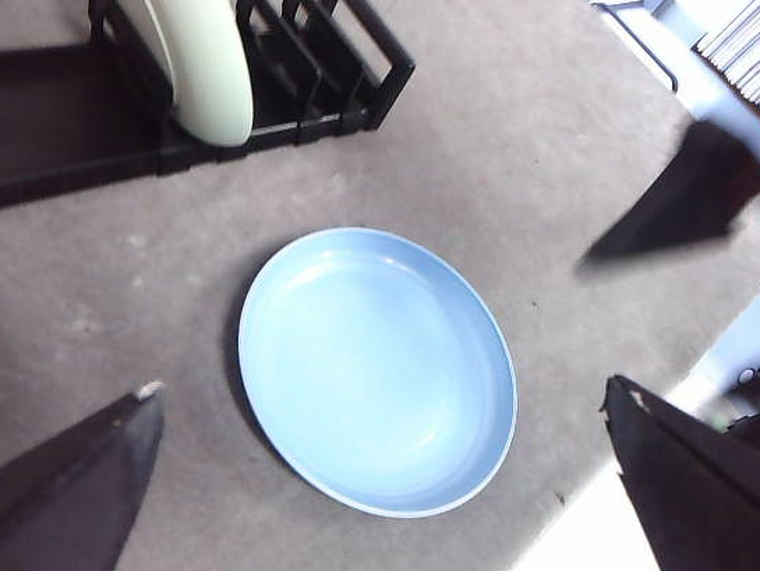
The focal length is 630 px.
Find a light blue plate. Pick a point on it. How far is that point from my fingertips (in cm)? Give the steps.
Where the fingertips would meet: pixel (390, 398), depth: about 12.3 cm
Light blue plate: pixel (380, 374), depth: about 42.9 cm
Ahead = object depth - fingertip depth = 42.9 - 12.3 = 30.6 cm
Right of the fingertips: about -0.5 cm
Down from the fingertips: about 5.8 cm
Straight-line distance = sqrt(ahead^2 + right^2 + down^2) = sqrt(30.6^2 + (-0.5)^2 + 5.8^2) = 31.1 cm
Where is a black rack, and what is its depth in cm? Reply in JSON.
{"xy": [35, 123], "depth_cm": 41.8}
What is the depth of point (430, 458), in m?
0.410
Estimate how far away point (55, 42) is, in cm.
47.1
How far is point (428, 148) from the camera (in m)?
0.599
